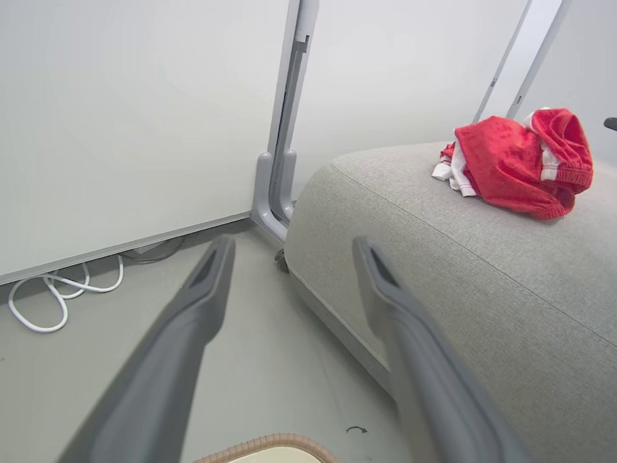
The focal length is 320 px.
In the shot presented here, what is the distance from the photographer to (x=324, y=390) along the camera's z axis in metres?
0.545

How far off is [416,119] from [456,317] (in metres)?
0.917

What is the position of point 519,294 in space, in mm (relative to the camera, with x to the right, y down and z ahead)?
(222, 67, 329)

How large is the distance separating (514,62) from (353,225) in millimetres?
1287

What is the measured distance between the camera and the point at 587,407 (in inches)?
11.19

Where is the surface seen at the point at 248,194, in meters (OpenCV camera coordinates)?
(-0.151, -0.094, 0.788)

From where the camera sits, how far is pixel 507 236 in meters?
0.373

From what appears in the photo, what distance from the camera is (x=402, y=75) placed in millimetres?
918

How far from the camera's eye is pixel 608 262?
355 millimetres

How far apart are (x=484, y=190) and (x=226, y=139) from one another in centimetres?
49.7

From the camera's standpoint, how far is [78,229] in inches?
21.84

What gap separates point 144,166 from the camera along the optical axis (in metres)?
0.574

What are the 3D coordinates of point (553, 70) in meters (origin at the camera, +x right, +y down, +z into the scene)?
(0.939, -0.616, 1.152)

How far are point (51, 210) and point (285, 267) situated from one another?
470 millimetres

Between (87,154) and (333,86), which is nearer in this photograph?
(87,154)

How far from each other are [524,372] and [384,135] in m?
0.851

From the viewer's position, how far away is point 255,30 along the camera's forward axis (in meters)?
0.571

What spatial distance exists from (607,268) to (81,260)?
809 millimetres

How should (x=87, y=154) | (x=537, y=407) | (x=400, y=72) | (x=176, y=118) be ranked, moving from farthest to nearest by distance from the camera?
(x=400, y=72)
(x=176, y=118)
(x=87, y=154)
(x=537, y=407)

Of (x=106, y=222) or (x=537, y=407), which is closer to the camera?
(x=537, y=407)

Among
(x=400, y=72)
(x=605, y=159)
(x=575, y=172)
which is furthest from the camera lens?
(x=605, y=159)

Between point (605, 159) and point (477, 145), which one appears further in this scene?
point (605, 159)

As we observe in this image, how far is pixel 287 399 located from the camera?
1.707 feet
